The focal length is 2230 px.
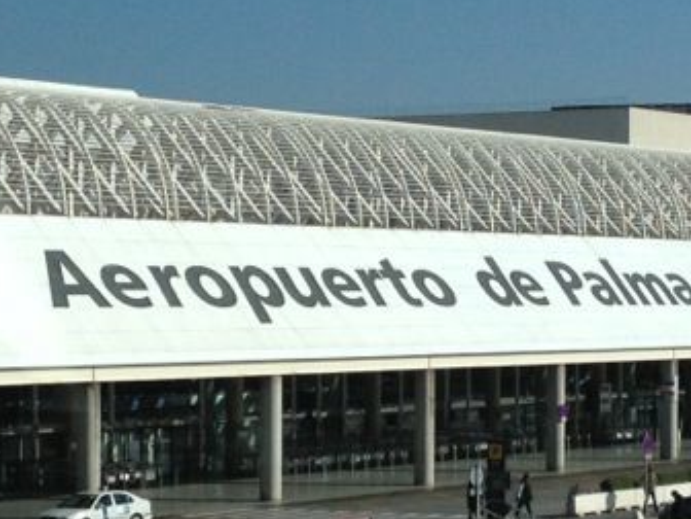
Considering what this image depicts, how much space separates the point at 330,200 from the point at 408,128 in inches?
305

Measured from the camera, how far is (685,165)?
243 feet

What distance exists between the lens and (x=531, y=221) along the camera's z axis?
65.1m

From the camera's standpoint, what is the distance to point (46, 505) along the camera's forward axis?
51.5m

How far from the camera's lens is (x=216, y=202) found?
55.3 meters

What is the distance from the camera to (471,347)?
185ft

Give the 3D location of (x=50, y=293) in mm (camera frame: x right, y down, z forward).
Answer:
(-6244, 728, 47715)

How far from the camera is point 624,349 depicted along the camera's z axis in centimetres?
6070

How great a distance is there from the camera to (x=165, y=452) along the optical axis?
5831 centimetres

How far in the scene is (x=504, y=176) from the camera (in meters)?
65.8

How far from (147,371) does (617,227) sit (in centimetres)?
2447

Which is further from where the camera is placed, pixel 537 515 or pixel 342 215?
pixel 342 215

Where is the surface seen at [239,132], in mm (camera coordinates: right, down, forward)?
(-2746, -3285, 58497)

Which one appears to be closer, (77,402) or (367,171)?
(77,402)

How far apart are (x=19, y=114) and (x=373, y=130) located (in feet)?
46.0

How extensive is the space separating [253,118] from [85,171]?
9071mm

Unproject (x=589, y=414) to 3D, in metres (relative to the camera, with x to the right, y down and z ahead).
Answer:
(8.02, 5.11, 73.00)

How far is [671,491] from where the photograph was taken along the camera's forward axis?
5003 cm

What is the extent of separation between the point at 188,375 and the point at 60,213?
5.33m

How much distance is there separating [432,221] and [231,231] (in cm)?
843
